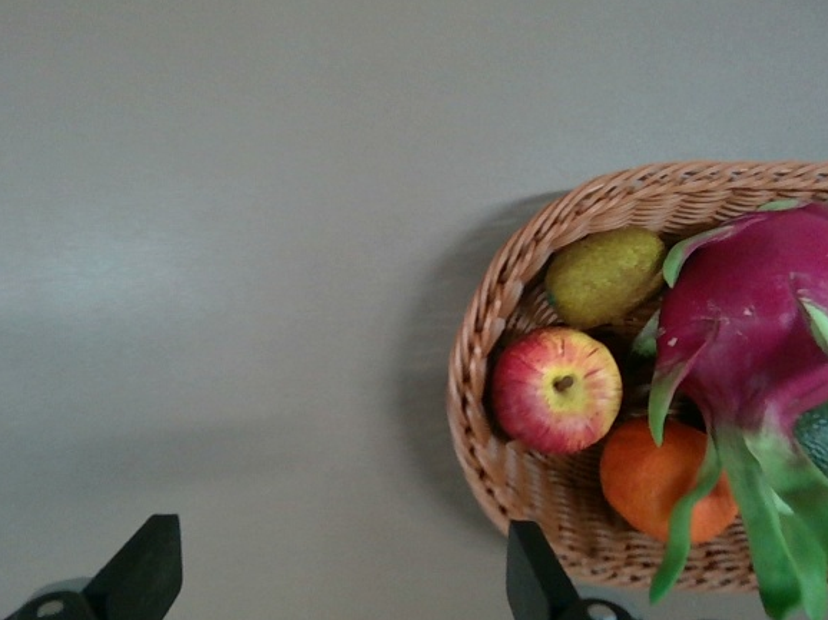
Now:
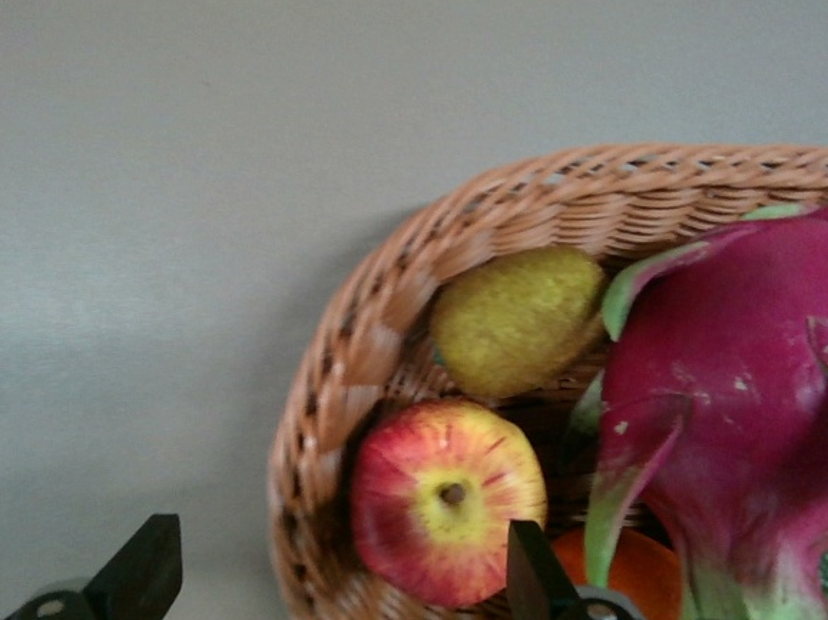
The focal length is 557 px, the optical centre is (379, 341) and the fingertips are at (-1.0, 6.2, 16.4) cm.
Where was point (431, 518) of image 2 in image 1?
[551, 397]
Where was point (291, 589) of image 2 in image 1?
[462, 441]
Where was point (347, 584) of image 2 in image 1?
[491, 442]
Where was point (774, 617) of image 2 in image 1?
[759, 444]
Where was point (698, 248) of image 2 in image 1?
[727, 229]
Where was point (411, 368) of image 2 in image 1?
[524, 309]
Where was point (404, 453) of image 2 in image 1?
[535, 356]
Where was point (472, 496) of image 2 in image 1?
[576, 383]
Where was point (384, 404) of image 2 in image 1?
[505, 333]
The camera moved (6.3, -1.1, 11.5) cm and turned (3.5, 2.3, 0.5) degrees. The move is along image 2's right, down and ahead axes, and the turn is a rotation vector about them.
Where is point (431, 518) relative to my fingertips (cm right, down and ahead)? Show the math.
Same point in image 1: (551, 397)
Lens distortion: small
Corrected for the turn = (551, 397) rotated by (-3.5, -2.3, -0.5) degrees = (529, 429)
Shift in x = 529 - 431 = 98 px
Pixels from centre = 529 - 379 = 150 px
Depth = (focal length * move right - pixels from centre * move ahead) / shift = (557 * 6.3 - 150 * 11.5) / 98 = (3509.1 - 1725) / 98 = 1784.1 / 98 = 18.2 cm
Right of the camera = (x - centre x) * depth / focal length = (431 - 379) * 18.2 / 557 = 1.7 cm
Down from the camera = (y - centre y) * depth / focal length = (518 - 341) * 18.2 / 557 = 5.8 cm
From the fingertips = (right, down, depth) - fingertips = (1.7, 5.8, 18.2) - (-1.0, 6.2, 16.4) = (2.7, -0.4, 1.8) cm
Between the fingers? no
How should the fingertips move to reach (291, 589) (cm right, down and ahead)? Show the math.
Same point in image 1: (462, 441)
Lens distortion: small
Corrected for the turn = (462, 441) rotated by (-3.5, -2.3, -0.5) degrees = (441, 475)
Shift in x = 441 - 291 = 150 px
Pixels from centre = 441 - 379 = 62 px
Depth = (focal length * move right - pixels from centre * move ahead) / shift = (557 * 6.3 - 62 * 11.5) / 150 = (3509.1 - 713) / 150 = 2796.1 / 150 = 18.6 cm
Right of the camera = (x - centre x) * depth / focal length = (291 - 379) * 18.6 / 557 = -2.9 cm
Down from the camera = (y - centre y) * depth / focal length = (589 - 341) * 18.6 / 557 = 8.3 cm
From the fingertips = (right, down, depth) - fingertips = (-2.9, 8.3, 18.6) - (-1.0, 6.2, 16.4) = (-1.9, 2.1, 2.2) cm
Between the fingers? no
